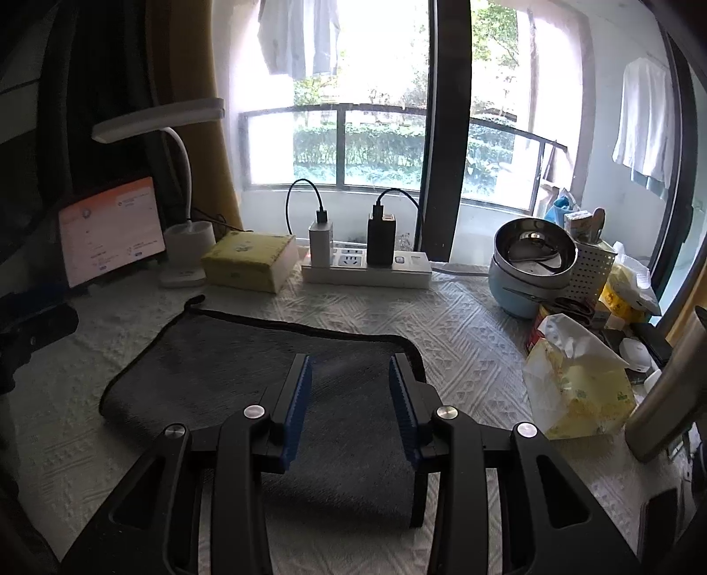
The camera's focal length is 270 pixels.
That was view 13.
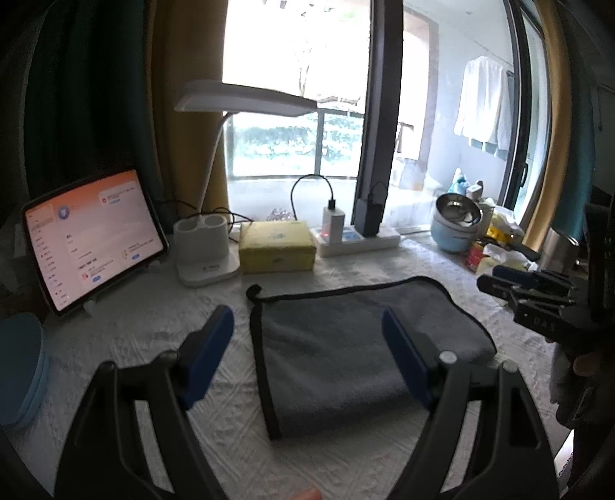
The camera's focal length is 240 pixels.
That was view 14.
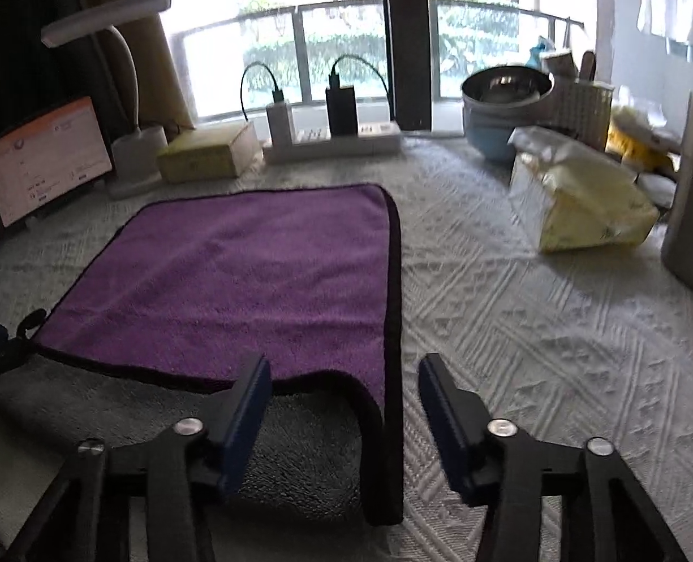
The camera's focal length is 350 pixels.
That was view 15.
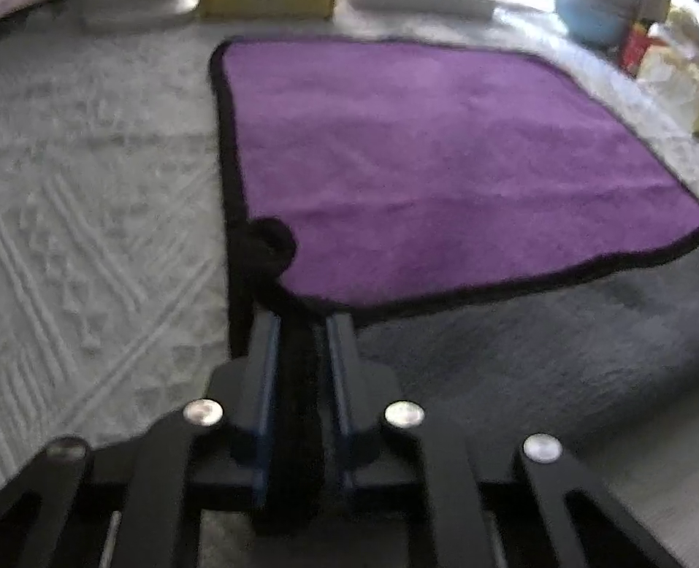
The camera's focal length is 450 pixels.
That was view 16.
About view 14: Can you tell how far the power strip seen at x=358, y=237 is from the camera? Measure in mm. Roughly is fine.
464 mm
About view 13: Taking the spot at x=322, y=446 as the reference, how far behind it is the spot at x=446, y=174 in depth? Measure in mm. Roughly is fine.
276 mm
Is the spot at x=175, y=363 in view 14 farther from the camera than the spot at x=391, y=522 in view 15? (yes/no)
no
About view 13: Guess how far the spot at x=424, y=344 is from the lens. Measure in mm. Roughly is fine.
293 mm
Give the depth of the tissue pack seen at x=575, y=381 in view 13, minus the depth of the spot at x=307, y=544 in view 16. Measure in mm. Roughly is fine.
62 mm
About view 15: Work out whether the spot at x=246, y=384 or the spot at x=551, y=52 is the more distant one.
the spot at x=551, y=52
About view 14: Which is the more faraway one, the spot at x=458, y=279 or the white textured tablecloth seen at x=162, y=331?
the spot at x=458, y=279
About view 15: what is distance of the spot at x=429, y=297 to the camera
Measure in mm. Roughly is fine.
223 mm
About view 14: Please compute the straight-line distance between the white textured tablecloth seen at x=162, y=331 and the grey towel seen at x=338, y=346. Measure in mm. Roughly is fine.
218 mm
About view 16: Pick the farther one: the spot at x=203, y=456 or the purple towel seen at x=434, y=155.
the purple towel seen at x=434, y=155
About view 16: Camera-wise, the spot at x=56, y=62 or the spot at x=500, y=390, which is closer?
the spot at x=500, y=390
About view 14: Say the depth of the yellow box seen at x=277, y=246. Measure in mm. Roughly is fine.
358 mm
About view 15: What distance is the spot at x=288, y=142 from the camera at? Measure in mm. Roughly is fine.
438 mm
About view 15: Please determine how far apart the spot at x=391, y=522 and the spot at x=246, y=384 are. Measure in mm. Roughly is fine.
76 mm
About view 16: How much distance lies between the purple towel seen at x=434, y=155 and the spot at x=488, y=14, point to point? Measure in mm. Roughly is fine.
349 mm
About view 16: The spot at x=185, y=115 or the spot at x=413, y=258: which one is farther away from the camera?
the spot at x=185, y=115
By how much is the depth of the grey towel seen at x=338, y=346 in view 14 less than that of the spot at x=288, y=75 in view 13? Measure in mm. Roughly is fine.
173 mm
